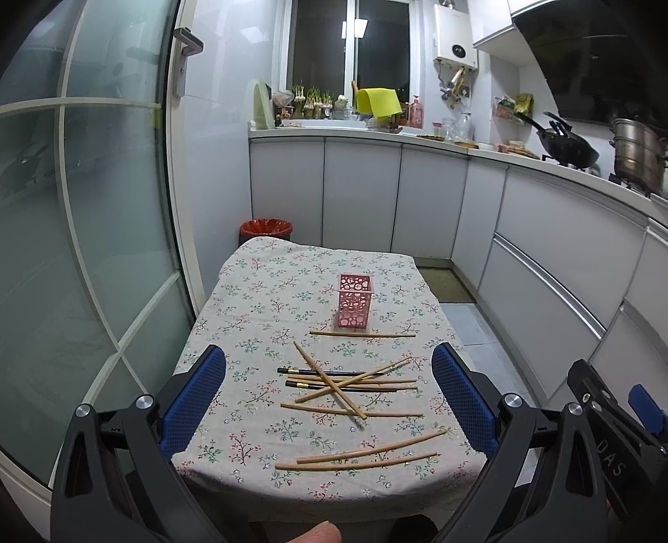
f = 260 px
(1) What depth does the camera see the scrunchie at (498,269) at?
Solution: I can't see the scrunchie here.
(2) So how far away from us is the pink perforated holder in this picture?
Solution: 1.8 ft
